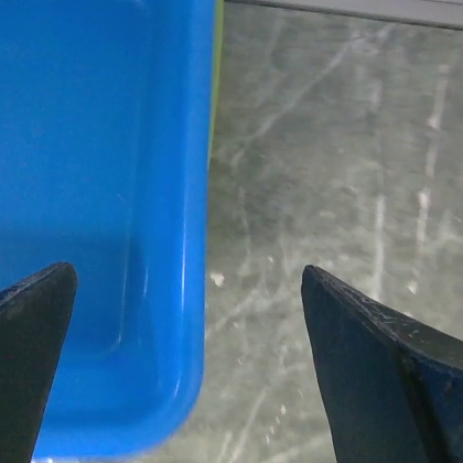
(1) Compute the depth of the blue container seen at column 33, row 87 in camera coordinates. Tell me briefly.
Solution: 37.3 cm.
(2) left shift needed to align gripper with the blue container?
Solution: yes
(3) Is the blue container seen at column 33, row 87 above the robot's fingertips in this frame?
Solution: Yes.
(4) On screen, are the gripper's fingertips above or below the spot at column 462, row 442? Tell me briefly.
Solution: The gripper's fingertips appear above the spot at column 462, row 442 in the photo.
